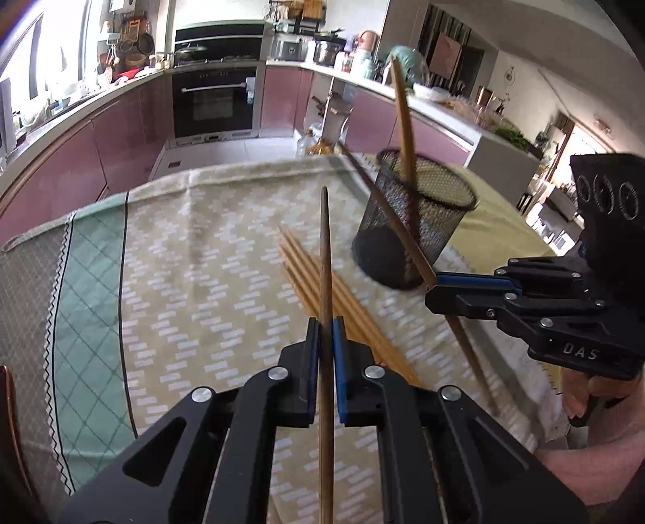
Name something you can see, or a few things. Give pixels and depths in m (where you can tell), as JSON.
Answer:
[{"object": "dark brown chopstick", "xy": [325, 262]}, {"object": "black mesh cup", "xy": [383, 250]}, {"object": "oven", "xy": [216, 101], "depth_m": 1.718}]

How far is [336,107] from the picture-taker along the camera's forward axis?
147.6 centimetres

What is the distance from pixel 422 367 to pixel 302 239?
158mm

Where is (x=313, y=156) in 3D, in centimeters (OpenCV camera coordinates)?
(-1.5, -15.0, 33.3)

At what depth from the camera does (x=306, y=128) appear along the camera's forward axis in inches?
76.31

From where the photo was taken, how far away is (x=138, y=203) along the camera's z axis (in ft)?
0.711

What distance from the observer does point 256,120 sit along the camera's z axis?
2.022 metres

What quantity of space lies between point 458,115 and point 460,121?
0.190m

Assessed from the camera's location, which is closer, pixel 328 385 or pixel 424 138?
pixel 328 385

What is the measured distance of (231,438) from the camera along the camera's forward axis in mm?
49

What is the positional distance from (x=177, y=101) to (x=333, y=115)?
1389mm

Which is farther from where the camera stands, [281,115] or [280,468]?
[281,115]

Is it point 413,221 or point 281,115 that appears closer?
point 413,221

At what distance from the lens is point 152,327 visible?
14.8 cm

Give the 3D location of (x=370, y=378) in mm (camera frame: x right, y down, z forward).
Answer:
(16, 40, 77)

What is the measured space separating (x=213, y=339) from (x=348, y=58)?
198.8 centimetres

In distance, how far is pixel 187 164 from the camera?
1676 millimetres

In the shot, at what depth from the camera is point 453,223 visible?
16.6 centimetres
